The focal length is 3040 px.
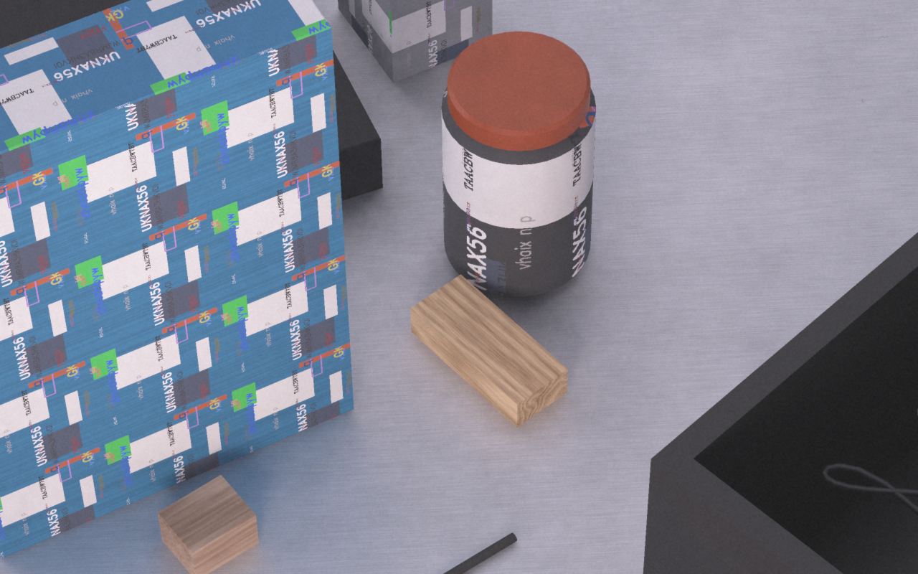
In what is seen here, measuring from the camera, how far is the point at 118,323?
142.9cm

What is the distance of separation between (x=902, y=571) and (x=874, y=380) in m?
0.110

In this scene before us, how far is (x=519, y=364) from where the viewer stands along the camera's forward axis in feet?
5.139

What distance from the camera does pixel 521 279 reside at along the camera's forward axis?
1601mm

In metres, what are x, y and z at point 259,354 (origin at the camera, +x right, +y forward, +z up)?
(-0.098, 1.499, -0.033)

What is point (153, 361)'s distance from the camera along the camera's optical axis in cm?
146.3

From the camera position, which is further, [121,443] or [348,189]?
[348,189]

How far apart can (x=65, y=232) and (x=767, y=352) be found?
41.3 centimetres

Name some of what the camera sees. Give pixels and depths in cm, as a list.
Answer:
- block [209, 527]: 149.8 cm

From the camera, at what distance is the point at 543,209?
1.560 metres

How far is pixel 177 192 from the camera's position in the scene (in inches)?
54.44

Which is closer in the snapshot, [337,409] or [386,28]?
[337,409]

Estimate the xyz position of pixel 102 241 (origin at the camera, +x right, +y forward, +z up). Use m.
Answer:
(-0.162, 1.382, 0.021)

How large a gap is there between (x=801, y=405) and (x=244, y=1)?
315 mm

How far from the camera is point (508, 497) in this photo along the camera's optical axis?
153.7 centimetres

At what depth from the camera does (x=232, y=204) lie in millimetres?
1408

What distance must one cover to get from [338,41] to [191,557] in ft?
1.222

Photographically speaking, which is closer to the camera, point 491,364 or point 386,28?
point 491,364
